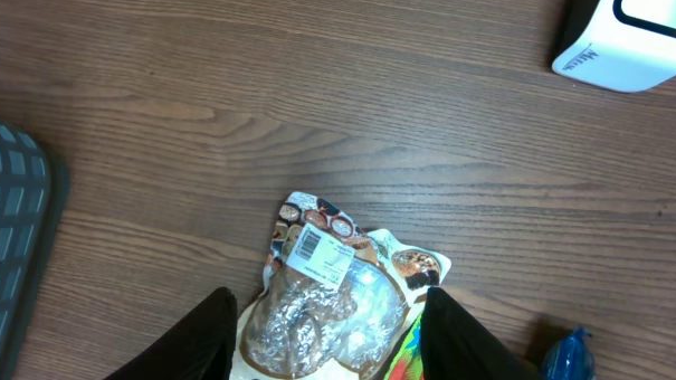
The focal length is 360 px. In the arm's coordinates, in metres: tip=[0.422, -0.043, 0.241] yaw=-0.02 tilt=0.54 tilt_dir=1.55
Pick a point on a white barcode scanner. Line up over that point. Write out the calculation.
White barcode scanner: pixel (619, 55)
Where the gripper would land: (323, 241)
Offset right in the picture ≈ 0.241 m
Offset up in the picture ≈ 0.154 m
Picture right, in the arm's axes = (cos(yaw), sin(yaw)) = (cos(-0.02), sin(-0.02)) = (1.000, -0.020)
Picture up, in the arm's axes = (-sin(yaw), cos(yaw)) = (0.020, 1.000)
Move = offset right · picture right + offset up · picture up = 0.241 · (1.000, -0.020) + 0.154 · (0.020, 1.000) = (0.244, 0.149) m
Goal = tip + move = (0.422, -0.043) + (0.244, 0.149) = (0.666, 0.106) m
Distance to move = √(0.244² + 0.149²) = 0.286 m
Lined up before moving (within 0.02 m)? 0.286 ≥ 0.02, so no
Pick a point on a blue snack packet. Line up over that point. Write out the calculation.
Blue snack packet: pixel (577, 357)
Where the gripper would land: (323, 241)
Offset right in the picture ≈ 0.205 m
Offset up in the picture ≈ -0.091 m
Picture right, in the arm's axes = (cos(yaw), sin(yaw)) = (cos(-0.02), sin(-0.02)) = (1.000, -0.020)
Picture up, in the arm's axes = (-sin(yaw), cos(yaw)) = (0.020, 1.000)
Move = offset right · picture right + offset up · picture up = 0.205 · (1.000, -0.020) + (-0.091) · (0.020, 1.000) = (0.203, -0.095) m
Goal = tip + move = (0.422, -0.043) + (0.203, -0.095) = (0.625, -0.138) m
Distance to move = √(0.203² + (-0.095)²) = 0.224 m
Lined up before moving (within 0.02 m)? 0.224 ≥ 0.02, so no
